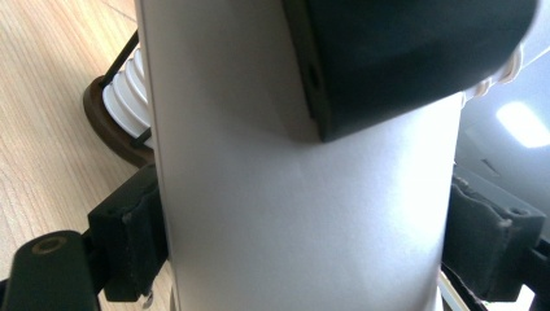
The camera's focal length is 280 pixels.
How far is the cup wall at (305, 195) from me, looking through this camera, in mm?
Approximately 53 mm
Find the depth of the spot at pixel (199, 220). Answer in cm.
Approximately 5.9 cm
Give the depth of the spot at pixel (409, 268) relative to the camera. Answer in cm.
Approximately 6.3 cm
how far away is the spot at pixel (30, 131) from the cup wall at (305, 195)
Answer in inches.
Approximately 8.2 in
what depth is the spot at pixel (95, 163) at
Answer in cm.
Approximately 20.6 cm
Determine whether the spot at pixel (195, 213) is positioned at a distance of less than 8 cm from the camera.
Yes
